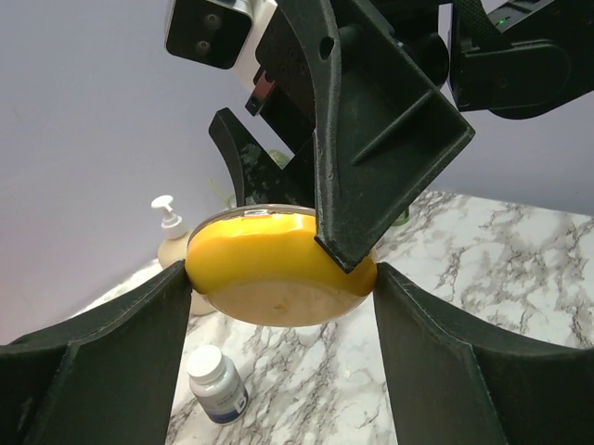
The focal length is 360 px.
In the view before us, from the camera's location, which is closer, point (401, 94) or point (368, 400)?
point (401, 94)

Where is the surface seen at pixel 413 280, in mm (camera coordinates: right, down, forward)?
(168, 79, 534)

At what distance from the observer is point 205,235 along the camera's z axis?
0.121 m

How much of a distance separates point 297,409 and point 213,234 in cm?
35.2

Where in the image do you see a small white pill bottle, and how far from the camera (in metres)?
(215, 382), 0.374 metres

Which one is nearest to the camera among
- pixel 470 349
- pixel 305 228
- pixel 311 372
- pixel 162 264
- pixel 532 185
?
pixel 470 349

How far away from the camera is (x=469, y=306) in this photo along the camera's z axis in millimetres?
475

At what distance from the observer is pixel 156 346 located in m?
0.108

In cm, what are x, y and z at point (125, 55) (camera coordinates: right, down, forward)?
(-29.0, -28.7, 60.0)

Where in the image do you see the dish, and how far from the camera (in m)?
(279, 279), 0.116 m

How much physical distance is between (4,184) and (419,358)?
63.2 cm

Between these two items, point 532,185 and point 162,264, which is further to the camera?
point 532,185

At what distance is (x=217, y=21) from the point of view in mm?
195

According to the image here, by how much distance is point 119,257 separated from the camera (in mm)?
675

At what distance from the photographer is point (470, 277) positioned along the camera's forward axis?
516mm

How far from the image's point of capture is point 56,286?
1.980 feet

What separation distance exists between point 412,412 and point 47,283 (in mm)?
667

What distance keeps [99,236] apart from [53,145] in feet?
0.555

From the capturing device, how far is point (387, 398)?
39.6 cm
